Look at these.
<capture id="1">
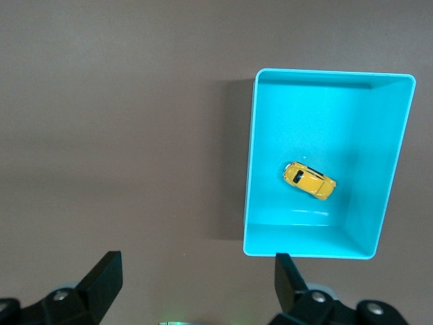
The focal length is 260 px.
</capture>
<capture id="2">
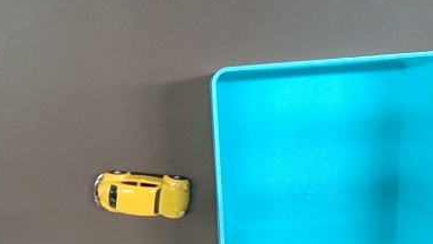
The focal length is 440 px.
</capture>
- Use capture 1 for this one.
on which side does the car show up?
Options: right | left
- right
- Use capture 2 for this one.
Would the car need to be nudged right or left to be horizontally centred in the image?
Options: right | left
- right
